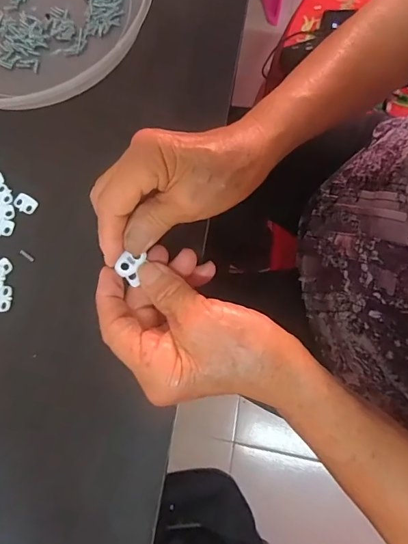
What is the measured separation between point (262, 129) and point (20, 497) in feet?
0.985

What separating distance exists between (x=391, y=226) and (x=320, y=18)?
0.543m

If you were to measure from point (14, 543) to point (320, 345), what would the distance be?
28.8cm

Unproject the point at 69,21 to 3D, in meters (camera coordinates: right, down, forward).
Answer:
(-0.124, -0.230, 0.329)

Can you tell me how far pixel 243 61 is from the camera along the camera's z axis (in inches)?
45.51

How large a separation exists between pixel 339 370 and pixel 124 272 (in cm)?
24.6

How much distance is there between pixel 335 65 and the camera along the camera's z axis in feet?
0.832

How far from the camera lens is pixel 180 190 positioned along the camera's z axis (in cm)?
22.6

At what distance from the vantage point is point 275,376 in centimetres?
23.4

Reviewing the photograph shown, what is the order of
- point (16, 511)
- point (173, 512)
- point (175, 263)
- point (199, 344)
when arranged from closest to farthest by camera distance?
point (199, 344), point (175, 263), point (16, 511), point (173, 512)

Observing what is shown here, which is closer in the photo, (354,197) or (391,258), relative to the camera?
(391,258)

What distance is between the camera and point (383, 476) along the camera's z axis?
0.267 meters

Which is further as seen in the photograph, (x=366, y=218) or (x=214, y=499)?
(x=214, y=499)

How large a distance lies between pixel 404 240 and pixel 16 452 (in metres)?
0.330

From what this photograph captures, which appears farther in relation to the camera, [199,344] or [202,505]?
[202,505]

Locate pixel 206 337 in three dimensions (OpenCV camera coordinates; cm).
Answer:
(0.1, 3.2, 22.6)

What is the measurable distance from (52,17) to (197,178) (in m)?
0.249

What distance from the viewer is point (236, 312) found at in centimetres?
23.7

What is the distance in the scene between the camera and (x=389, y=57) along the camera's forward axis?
0.860 feet

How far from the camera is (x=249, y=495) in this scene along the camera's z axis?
3.293 ft

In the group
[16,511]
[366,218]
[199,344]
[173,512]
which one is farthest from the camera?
[173,512]

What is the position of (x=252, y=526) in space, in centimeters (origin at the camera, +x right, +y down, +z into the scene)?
(10.3, 52.7, 98.2)

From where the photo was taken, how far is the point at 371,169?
14.39 inches
